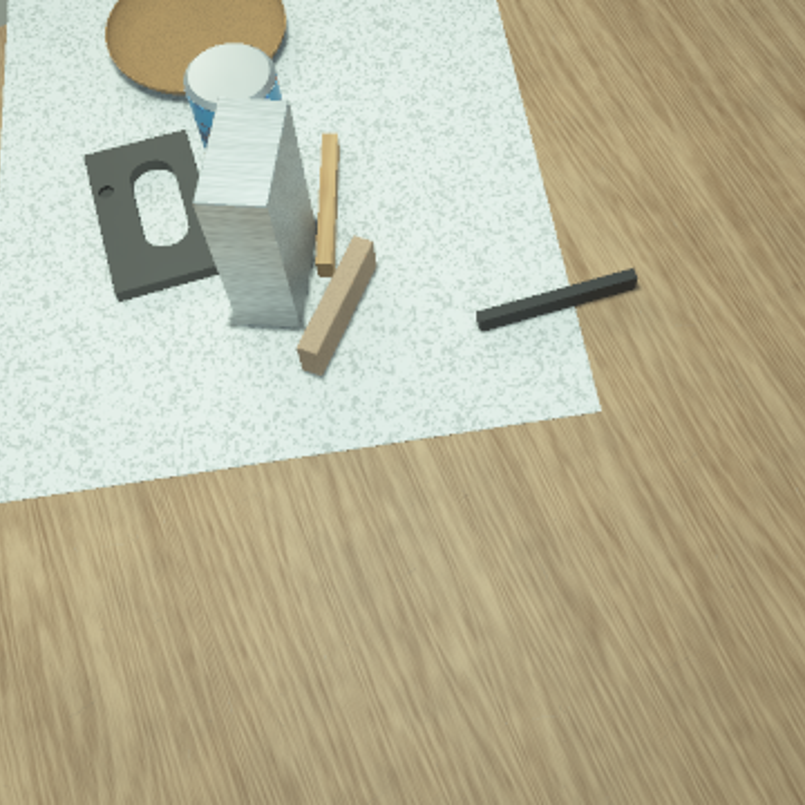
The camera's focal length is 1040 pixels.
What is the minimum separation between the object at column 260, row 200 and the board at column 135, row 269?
1.6 cm

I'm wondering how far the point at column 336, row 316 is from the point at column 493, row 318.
11.5 cm

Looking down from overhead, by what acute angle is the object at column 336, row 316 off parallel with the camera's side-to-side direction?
68°

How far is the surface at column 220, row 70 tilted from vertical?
90°

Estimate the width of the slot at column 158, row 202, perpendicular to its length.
3.6 cm

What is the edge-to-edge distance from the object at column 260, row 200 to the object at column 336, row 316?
1.6 cm

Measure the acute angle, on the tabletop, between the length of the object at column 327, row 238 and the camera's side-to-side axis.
90°

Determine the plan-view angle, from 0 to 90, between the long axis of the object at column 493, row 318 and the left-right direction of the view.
16°

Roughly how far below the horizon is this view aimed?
62°

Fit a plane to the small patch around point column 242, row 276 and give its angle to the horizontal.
90°

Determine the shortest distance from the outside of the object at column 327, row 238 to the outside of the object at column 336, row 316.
1.1 cm

